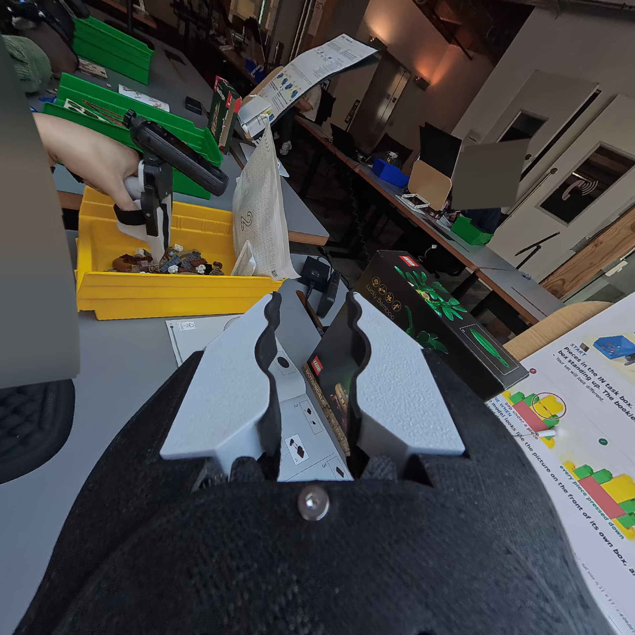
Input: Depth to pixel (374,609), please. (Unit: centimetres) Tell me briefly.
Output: The camera sees pixel (374,609) at a depth of 3.9 cm.
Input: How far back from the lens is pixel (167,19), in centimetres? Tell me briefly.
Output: The camera sees pixel (167,19) at a depth of 490.0 cm.
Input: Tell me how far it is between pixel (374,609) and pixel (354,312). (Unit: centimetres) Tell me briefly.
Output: The segment joining pixel (374,609) and pixel (354,312) has a length of 9.3 cm.
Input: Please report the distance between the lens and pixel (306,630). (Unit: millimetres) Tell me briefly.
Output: Pixel (306,630) is at a depth of 37 mm.
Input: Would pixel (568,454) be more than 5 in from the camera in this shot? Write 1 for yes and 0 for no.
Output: 1
